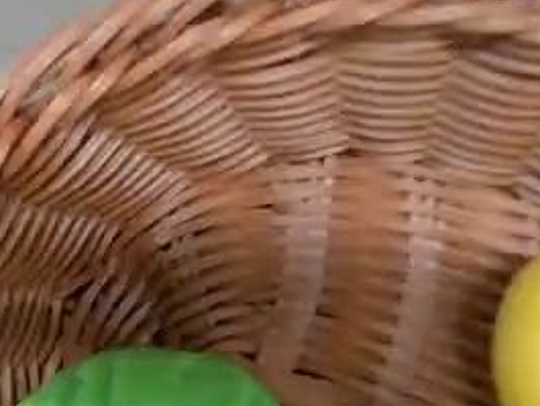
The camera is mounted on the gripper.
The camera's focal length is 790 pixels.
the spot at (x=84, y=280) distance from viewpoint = 20.7 cm
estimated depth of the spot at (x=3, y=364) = 19.8 cm
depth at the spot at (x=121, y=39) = 15.5 cm
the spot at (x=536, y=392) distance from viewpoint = 17.4 cm
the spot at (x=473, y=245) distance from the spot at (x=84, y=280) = 10.4 cm
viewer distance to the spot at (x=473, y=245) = 21.5 cm
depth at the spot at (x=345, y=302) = 21.4 cm
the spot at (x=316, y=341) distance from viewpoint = 21.4 cm
